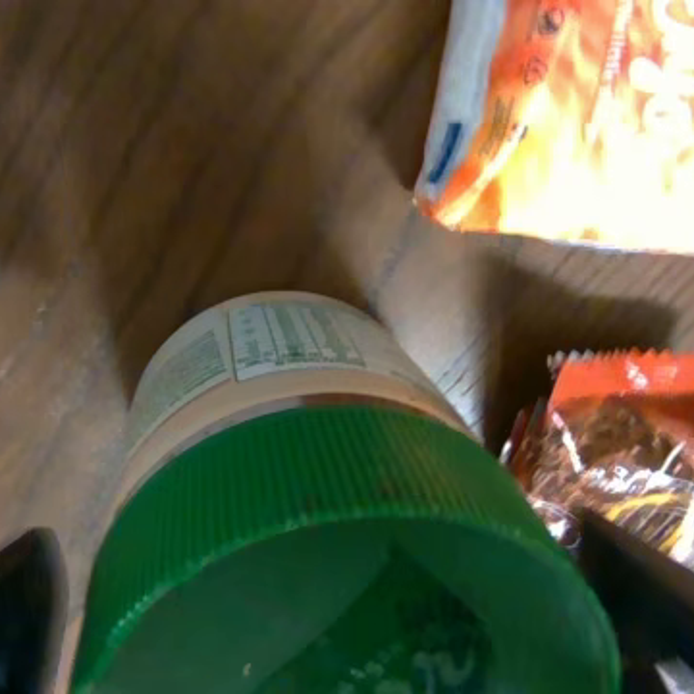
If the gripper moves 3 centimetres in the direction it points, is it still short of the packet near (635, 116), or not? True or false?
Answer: True
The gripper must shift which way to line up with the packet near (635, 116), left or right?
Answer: Right
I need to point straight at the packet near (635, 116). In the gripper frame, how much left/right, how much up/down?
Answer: Right by 5.8 centimetres / up by 6.2 centimetres
